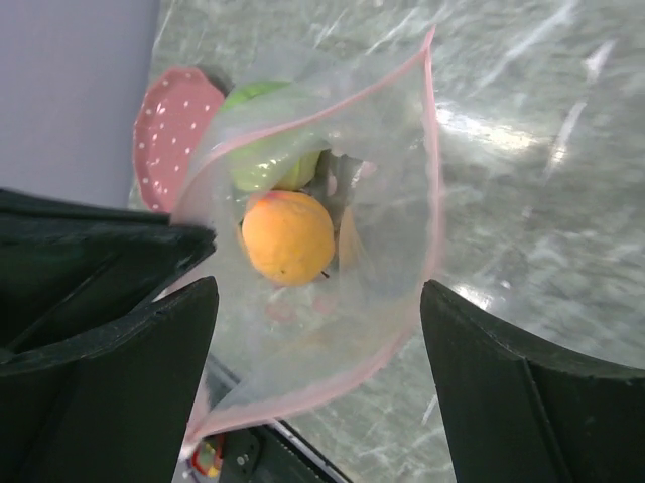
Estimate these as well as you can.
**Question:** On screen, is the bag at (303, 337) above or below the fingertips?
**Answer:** Below

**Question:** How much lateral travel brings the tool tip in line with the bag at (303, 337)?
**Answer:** 0.9 in to the left

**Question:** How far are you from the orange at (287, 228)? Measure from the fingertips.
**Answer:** Approximately 6.6 in

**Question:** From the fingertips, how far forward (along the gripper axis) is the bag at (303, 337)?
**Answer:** Approximately 4.1 in

